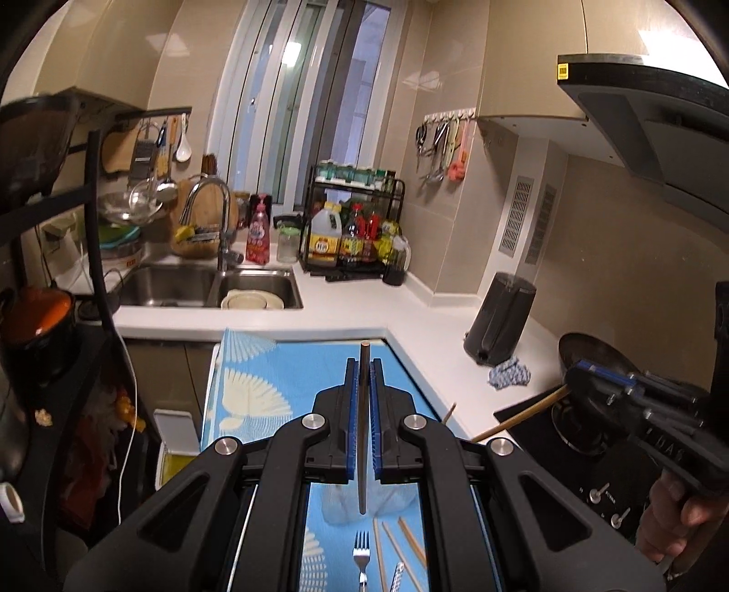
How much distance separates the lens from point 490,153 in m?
0.801

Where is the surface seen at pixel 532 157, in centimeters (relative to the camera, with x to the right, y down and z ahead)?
(58.7, -48.7, 76.5)

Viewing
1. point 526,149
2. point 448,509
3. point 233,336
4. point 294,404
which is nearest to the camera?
point 448,509

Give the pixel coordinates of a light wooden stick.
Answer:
(520, 420)

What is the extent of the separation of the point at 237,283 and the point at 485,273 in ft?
3.163

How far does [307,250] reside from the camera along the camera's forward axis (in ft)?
3.500

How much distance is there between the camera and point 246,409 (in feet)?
1.635

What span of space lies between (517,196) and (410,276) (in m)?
0.533

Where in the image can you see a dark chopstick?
[363,433]

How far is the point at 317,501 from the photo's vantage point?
363 mm

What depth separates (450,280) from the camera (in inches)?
38.84

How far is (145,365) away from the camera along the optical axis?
615 mm

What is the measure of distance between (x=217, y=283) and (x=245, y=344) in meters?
0.417

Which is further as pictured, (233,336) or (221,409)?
(233,336)

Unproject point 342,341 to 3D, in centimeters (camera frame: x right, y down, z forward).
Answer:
(-6.3, 12.9, 78.7)

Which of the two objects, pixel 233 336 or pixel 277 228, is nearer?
pixel 233 336

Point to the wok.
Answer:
(602, 360)

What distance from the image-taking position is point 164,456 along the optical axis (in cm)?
68.9

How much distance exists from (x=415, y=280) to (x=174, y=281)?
0.973 metres

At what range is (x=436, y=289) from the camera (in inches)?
38.80
